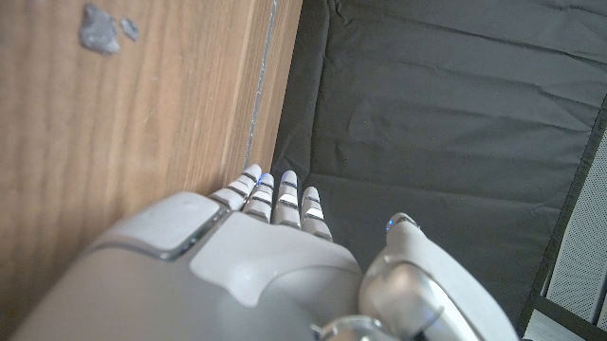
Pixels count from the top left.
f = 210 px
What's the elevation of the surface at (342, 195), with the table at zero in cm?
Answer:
19.7
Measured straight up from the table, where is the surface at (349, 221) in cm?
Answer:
23.2
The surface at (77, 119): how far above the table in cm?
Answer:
0.0
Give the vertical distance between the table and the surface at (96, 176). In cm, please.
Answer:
0.0
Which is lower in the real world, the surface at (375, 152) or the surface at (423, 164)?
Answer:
surface at (375, 152)
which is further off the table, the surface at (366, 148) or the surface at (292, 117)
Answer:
surface at (366, 148)
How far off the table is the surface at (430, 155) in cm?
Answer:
39.4
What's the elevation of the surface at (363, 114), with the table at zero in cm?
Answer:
20.3
